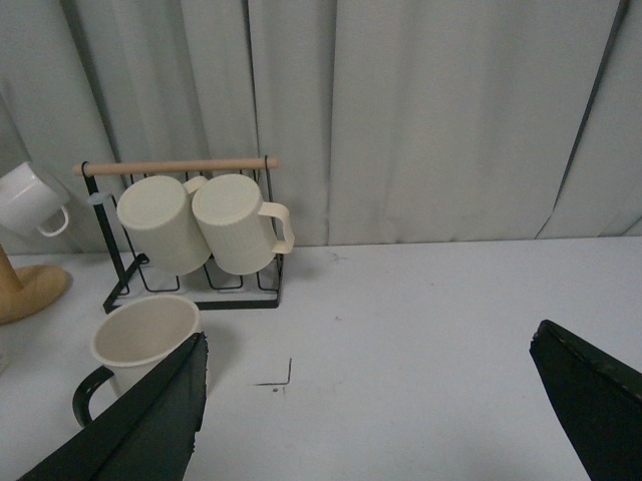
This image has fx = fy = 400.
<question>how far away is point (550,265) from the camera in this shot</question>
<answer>0.583 metres</answer>
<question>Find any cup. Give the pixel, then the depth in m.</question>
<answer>(144,336), 0.398 metres</answer>
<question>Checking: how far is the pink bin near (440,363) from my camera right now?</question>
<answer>no pink bin in this image</answer>
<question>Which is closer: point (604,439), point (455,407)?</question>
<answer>point (604,439)</answer>
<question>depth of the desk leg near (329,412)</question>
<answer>no desk leg in view</answer>
